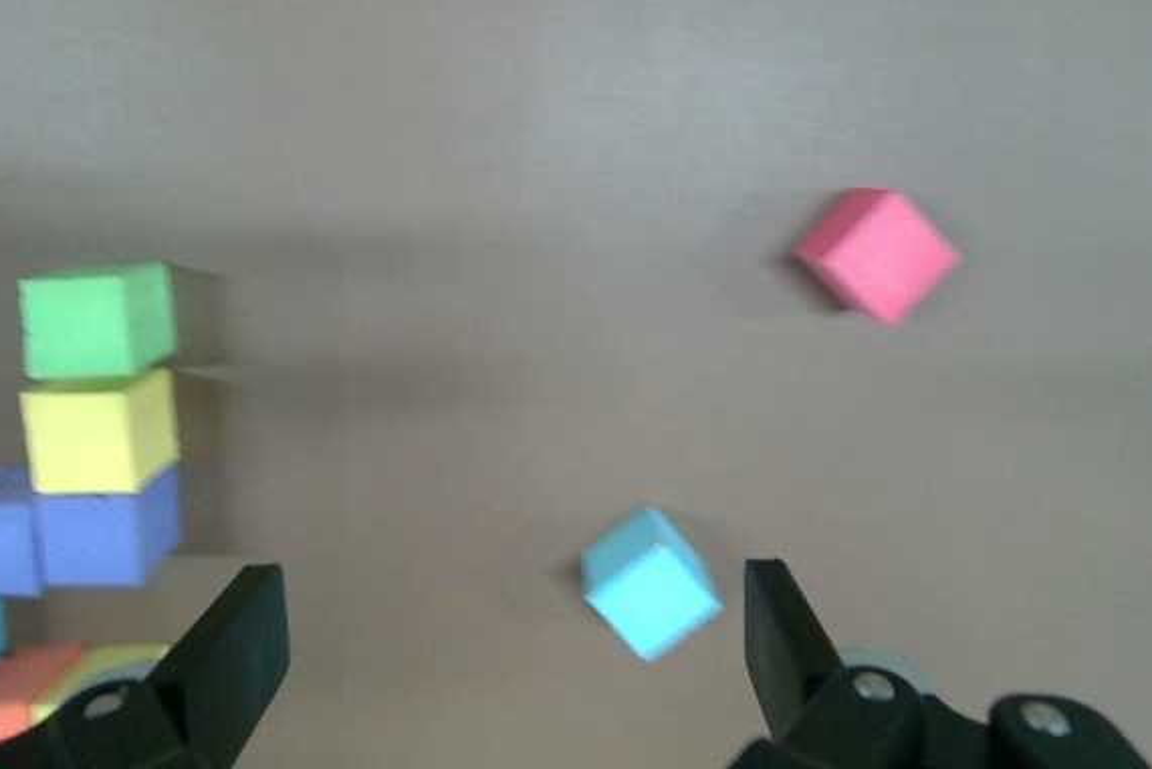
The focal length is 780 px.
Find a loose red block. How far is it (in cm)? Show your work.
Location: (878, 253)
Edges: (827, 205), (921, 300)
Size in pixels = sqrt((921 - 827)**2 + (300 - 205)**2) = 134 px
Actual size ~ 8.8 cm
Depth = focal length * actual size / size in pixels = 780 * 8.8 / 134 = 51.2 cm
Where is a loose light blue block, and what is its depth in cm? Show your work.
Location: (648, 586)
Edges: (608, 533), (687, 635)
Size in pixels = sqrt((687 - 608)**2 + (635 - 533)**2) = 129 px
Actual size ~ 8.3 cm
Depth = focal length * actual size / size in pixels = 780 * 8.3 / 129 = 50.2 cm
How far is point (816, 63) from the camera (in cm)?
50.5
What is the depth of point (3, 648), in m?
0.54
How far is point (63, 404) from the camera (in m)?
0.45
